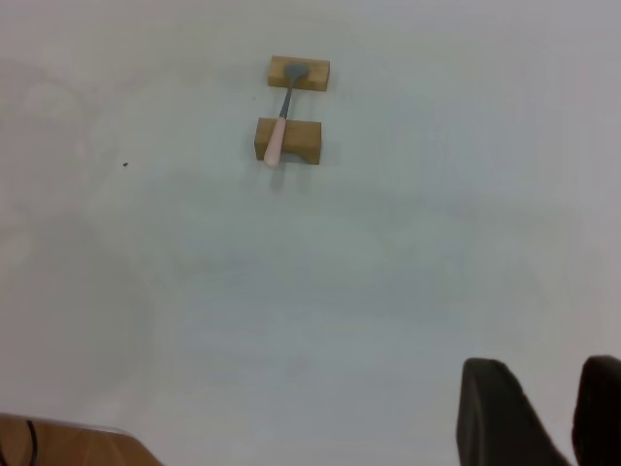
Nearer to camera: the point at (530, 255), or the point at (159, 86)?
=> The point at (530, 255)
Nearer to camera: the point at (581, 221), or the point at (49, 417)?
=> The point at (49, 417)
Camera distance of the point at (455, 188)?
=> 49.8 centimetres
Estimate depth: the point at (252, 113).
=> 53.3 centimetres
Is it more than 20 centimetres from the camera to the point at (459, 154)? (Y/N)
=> Y
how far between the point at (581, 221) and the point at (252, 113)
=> 29.4 centimetres
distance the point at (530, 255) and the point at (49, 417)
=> 37.5 centimetres
